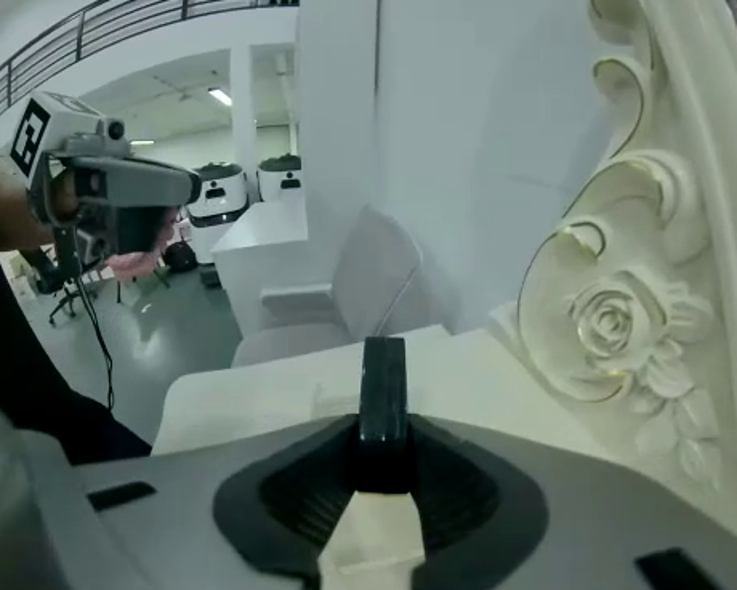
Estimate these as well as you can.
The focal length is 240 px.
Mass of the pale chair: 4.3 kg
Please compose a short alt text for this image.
A gripper's view of a white tabletop beside an ornate carved frame in a bright indoor space.
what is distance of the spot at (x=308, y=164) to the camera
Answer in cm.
73.3
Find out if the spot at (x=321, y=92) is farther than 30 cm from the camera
Yes
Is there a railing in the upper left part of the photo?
Yes, there is.
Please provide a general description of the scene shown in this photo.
The photo shows a bright indoor space with white walls, seen from above a gripper with dark jaws. A pale chair stands beyond a white tabletop, and an ornate cream-coloured frame with a carved rose rises on the right. On the left, a person's arm is next to a grey device bearing a black-and-white square marker, with white machines and a railing in the background.
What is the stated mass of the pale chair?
The stated mass of the pale chair is 4.3 kg.
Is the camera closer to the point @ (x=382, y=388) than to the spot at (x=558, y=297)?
Yes
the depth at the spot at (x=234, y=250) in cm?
79.5
